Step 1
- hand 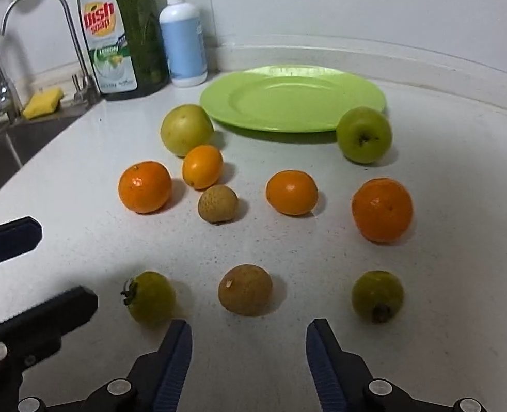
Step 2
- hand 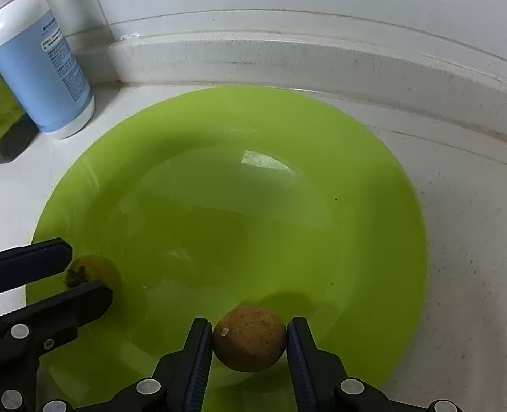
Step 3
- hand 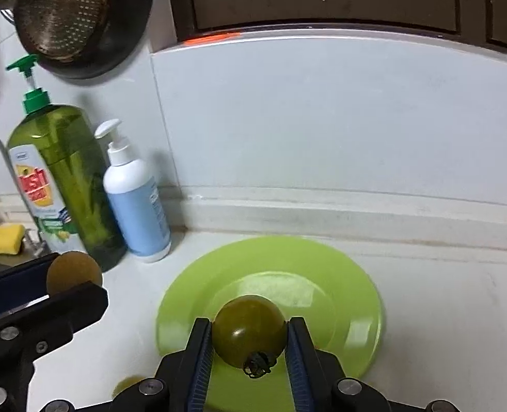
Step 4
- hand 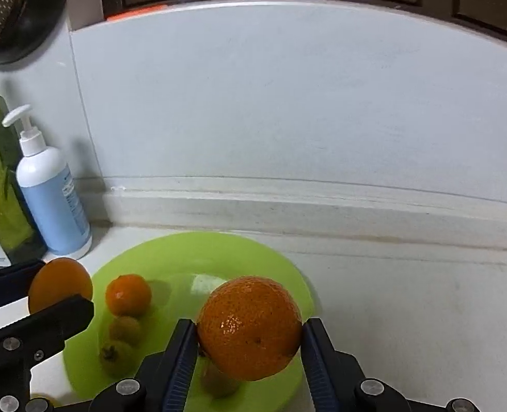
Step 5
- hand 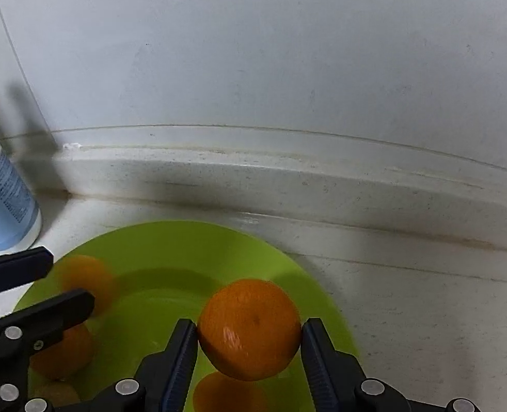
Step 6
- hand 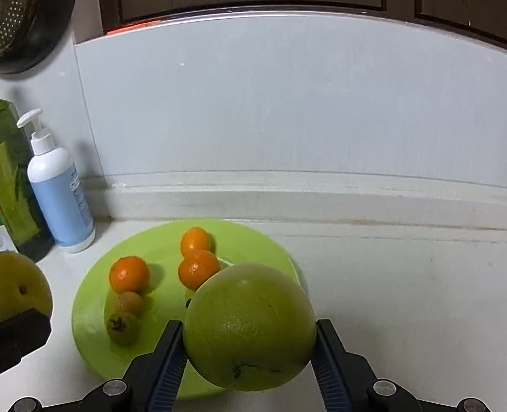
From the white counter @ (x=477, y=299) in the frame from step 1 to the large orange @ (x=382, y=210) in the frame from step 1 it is 8.7 cm.
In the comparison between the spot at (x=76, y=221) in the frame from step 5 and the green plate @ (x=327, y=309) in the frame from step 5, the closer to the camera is the green plate @ (x=327, y=309) in the frame from step 5.
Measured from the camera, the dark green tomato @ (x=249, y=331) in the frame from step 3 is 10.4 cm away.
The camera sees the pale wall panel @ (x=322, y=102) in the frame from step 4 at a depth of 28.9 cm.
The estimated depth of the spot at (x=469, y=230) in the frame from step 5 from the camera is 18.9 cm.
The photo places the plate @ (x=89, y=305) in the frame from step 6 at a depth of 27.1 cm.
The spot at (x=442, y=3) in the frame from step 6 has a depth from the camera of 29.5 cm.
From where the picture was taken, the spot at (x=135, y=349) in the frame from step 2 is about 13.5 cm away.
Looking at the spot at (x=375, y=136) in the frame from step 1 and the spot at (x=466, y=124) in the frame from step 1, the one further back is the spot at (x=466, y=124) in the frame from step 1.
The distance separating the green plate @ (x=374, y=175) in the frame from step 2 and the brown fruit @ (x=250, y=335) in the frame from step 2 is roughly 10.8 cm.
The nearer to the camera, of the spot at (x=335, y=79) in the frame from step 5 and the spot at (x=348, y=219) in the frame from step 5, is the spot at (x=335, y=79) in the frame from step 5.
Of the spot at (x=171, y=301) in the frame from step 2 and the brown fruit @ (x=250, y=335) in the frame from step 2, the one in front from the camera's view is the brown fruit @ (x=250, y=335) in the frame from step 2.
